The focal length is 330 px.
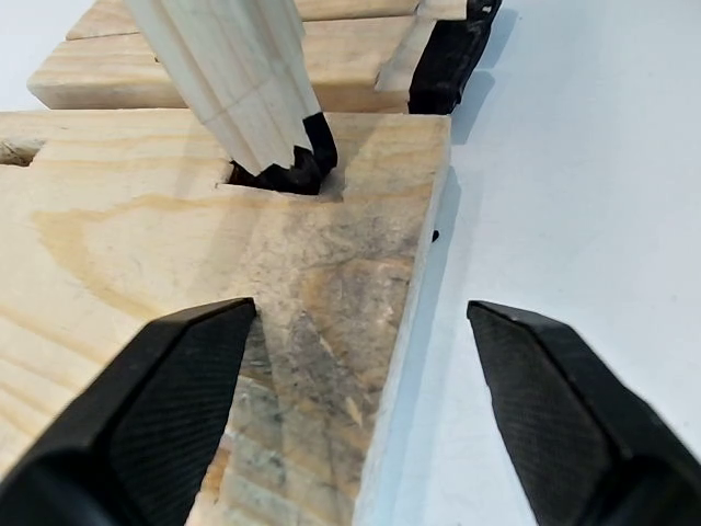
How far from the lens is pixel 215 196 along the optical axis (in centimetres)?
12.2

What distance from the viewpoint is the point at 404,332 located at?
0.318 feet

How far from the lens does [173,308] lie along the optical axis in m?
0.107

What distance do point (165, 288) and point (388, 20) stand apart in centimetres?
16.0

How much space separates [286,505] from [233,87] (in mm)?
120

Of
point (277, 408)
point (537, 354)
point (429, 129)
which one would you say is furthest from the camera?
point (429, 129)

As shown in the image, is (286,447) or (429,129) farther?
(429,129)

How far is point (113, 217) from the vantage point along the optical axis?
126 millimetres

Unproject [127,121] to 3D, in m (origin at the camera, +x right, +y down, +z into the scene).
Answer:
(-0.103, -0.074, 0.149)

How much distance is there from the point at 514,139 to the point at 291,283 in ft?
0.426

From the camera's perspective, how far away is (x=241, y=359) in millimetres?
89

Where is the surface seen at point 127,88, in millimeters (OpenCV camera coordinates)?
(-126, -108, 181)

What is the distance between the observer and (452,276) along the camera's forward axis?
134 millimetres

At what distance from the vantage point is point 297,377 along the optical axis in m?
0.090

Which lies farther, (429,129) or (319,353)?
(429,129)

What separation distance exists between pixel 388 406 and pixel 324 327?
0.028 meters

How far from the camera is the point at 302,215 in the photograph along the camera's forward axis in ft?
0.367

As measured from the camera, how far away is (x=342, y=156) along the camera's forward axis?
0.120 meters

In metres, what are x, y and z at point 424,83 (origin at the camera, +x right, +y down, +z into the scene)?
(0.030, -0.091, 0.149)

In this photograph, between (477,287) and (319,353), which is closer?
(319,353)

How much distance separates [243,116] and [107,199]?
0.067 meters

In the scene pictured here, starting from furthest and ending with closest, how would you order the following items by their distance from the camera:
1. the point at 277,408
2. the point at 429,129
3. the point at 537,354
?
the point at 429,129, the point at 277,408, the point at 537,354

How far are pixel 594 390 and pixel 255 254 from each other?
0.095 meters
